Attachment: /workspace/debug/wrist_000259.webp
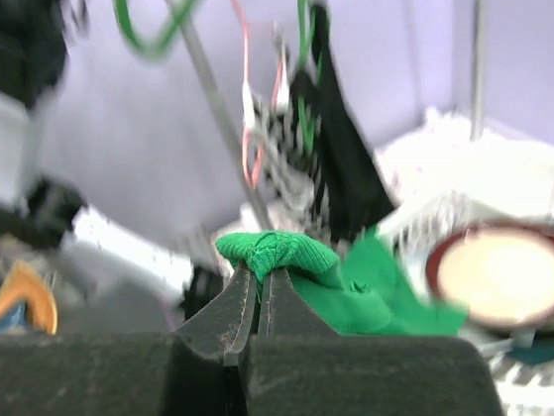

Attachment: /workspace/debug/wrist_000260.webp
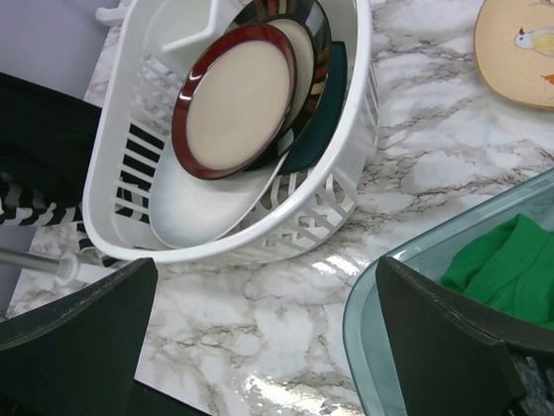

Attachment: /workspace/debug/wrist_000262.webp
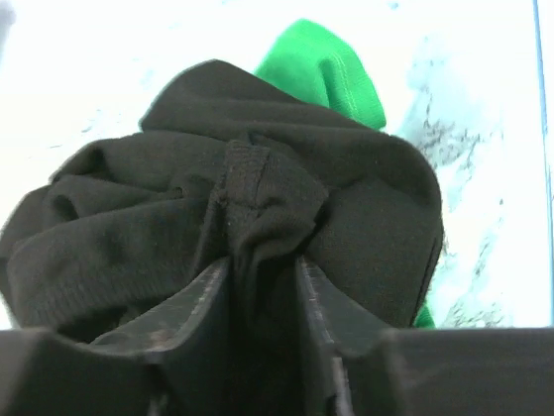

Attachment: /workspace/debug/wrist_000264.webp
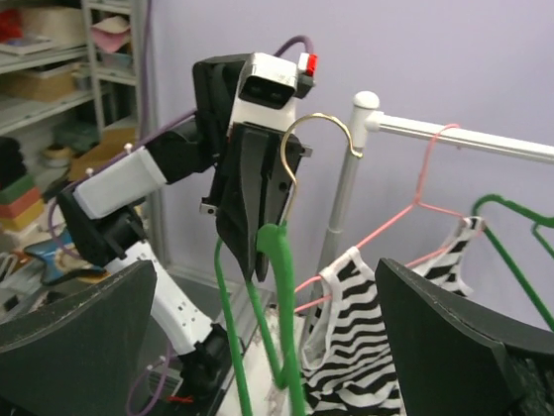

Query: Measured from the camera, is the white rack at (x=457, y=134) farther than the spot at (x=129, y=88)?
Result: no
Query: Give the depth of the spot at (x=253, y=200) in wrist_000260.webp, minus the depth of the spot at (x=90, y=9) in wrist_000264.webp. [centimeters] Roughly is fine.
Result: -179 cm
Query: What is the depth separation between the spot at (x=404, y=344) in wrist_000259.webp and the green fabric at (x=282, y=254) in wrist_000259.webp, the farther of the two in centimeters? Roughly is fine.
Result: 9 cm
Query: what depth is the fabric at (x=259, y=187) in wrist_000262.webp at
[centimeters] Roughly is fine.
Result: 12 cm
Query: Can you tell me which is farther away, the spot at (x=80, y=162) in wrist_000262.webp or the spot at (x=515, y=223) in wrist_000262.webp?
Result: the spot at (x=515, y=223) in wrist_000262.webp
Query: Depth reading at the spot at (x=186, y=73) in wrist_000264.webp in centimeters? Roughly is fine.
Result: 75 cm
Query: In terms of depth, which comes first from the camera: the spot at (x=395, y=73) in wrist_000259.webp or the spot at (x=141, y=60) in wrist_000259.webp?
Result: the spot at (x=141, y=60) in wrist_000259.webp
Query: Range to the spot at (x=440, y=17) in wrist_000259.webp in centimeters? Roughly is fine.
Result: 90 cm
